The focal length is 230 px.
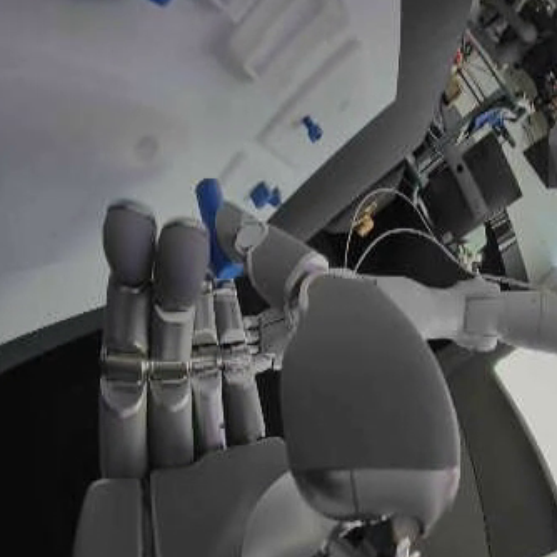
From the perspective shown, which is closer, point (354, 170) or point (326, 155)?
point (326, 155)

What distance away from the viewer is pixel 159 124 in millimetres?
114

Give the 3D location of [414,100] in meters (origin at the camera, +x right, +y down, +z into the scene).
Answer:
(0.229, -0.244, 0.306)

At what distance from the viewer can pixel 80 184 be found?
0.099 m

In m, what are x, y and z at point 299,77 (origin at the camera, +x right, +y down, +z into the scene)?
(0.018, -0.125, 0.151)

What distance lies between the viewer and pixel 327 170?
372 millimetres

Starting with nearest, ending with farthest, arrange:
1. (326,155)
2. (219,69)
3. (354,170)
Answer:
(219,69) < (326,155) < (354,170)

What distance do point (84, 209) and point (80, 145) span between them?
0.043 m

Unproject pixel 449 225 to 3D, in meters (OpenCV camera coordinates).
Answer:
(0.979, -0.265, 1.088)

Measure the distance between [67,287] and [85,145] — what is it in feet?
0.406

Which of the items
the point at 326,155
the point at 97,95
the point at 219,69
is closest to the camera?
the point at 97,95

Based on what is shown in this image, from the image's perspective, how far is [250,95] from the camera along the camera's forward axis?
14.4 centimetres

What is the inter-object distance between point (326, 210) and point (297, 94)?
0.451m

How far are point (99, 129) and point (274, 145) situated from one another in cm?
16.0

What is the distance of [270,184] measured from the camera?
0.913ft

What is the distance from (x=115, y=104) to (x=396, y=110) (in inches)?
14.87

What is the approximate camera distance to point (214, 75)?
113 mm

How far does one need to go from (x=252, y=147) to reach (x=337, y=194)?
385mm

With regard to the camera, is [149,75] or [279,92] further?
[279,92]

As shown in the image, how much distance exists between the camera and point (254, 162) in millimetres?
217

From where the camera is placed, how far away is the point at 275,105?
0.548 feet

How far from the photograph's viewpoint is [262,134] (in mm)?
187
